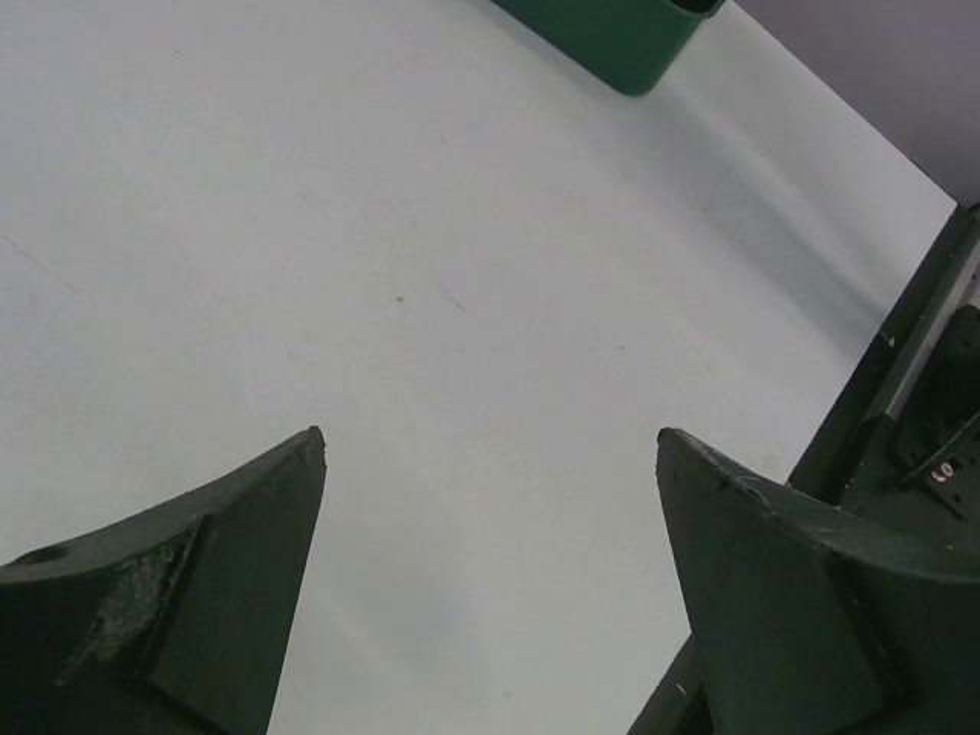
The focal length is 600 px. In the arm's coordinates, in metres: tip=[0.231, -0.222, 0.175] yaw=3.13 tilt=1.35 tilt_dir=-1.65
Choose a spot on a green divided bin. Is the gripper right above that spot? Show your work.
Green divided bin: pixel (628, 42)
Spot straight below the gripper: (392, 555)
Offset right in the image ≈ 0.144 m
Offset up in the image ≈ 0.375 m
Image right, in the arm's axes = (cos(yaw), sin(yaw)) = (cos(3.13), sin(3.13)) = (-1.000, 0.012)
Image up, in the arm's axes = (-sin(yaw), cos(yaw)) = (-0.012, -1.000)
Move = offset right × image right + offset up × image up = 0.144 × (-1.000, 0.012) + 0.375 × (-0.012, -1.000) = (-0.148, -0.373) m
Goal = tip + move = (0.231, -0.222) + (-0.148, -0.373) = (0.083, -0.595) m
Length of the move = √((-0.148)² + (-0.373)²) = 0.401 m
Lined up (within 0.02 m)? 0.401 ≥ 0.02, so no
